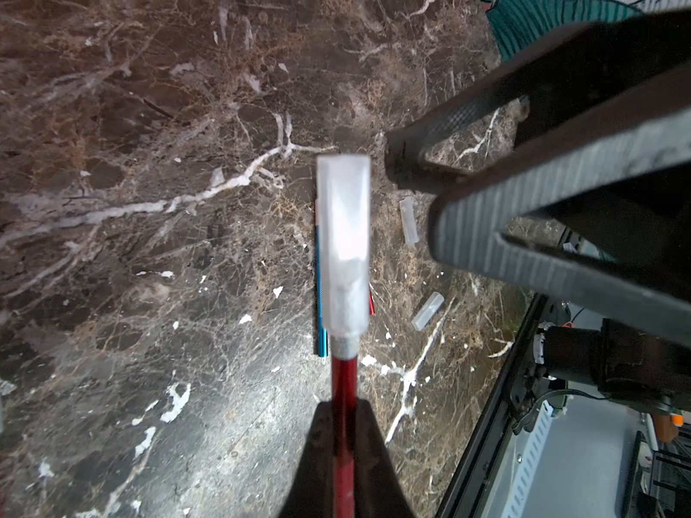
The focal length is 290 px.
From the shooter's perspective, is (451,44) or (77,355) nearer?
(77,355)

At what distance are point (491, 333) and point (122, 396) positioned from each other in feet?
1.173

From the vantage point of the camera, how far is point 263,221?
209 millimetres

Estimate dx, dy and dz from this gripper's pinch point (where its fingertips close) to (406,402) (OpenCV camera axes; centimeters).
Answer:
(5.6, 7.6, 17.5)

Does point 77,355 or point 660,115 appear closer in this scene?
point 660,115

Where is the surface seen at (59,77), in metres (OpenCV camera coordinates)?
(-0.154, -0.092, 0.152)

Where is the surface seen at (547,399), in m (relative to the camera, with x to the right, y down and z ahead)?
(0.280, 0.182, 0.409)

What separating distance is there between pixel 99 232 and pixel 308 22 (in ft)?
0.721

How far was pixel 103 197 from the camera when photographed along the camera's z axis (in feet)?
0.523

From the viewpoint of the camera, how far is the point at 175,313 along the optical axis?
17.5cm

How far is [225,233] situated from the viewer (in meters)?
0.194

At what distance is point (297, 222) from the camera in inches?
8.81

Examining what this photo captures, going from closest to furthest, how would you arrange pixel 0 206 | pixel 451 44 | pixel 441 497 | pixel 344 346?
pixel 344 346 < pixel 0 206 < pixel 441 497 < pixel 451 44

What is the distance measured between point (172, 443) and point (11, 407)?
0.074 meters

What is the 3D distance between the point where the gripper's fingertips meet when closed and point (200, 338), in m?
0.124

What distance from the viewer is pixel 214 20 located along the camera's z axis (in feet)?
0.653

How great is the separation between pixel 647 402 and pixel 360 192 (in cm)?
39.9

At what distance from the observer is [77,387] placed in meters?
0.149

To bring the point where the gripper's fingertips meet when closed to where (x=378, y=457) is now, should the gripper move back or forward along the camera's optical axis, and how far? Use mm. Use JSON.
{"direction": "back", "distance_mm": 26}

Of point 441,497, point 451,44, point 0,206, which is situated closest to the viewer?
point 0,206

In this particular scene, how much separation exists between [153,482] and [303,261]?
150mm

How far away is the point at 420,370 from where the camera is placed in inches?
11.25

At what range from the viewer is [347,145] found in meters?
0.256

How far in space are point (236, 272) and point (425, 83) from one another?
28.1 cm

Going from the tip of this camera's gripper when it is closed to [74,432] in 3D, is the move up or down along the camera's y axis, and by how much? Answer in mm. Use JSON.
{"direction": "down", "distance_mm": 34}

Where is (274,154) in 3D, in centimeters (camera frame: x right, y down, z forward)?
(-5.4, -7.4, 21.7)

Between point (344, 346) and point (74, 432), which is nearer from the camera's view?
point (344, 346)
